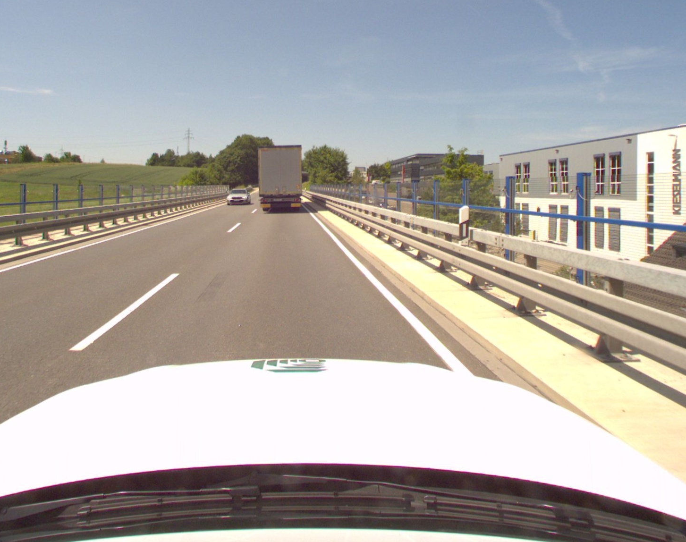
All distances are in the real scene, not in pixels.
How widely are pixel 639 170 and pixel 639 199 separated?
134 inches

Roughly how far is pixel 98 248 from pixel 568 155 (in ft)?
240

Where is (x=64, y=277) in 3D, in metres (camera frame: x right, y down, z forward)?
(-4.98, 0.16, 7.73)

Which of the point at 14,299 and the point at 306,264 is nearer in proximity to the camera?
the point at 14,299

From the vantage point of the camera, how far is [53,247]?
11288mm

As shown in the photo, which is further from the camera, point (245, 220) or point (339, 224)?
point (245, 220)

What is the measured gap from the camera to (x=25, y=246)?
11.0 m

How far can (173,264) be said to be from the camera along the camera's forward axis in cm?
934

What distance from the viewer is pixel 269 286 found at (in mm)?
7252

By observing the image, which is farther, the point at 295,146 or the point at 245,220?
the point at 295,146

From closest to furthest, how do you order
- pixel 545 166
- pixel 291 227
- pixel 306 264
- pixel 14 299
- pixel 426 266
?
pixel 14 299 → pixel 426 266 → pixel 306 264 → pixel 291 227 → pixel 545 166

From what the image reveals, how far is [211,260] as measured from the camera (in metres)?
9.77

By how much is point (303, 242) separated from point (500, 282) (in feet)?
25.9

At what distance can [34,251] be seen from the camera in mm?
10470

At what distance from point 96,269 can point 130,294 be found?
2.83m

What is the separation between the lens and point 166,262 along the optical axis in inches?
375

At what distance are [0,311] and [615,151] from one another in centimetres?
6978

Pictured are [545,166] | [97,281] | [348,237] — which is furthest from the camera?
[545,166]

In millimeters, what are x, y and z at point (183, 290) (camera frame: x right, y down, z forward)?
(-2477, 300, 6943)

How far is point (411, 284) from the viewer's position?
7.28 m

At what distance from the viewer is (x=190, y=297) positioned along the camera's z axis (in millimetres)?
6639

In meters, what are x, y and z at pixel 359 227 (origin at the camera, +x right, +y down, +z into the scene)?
(0.47, -1.53, 16.26)

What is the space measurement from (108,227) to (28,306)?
11.8 metres
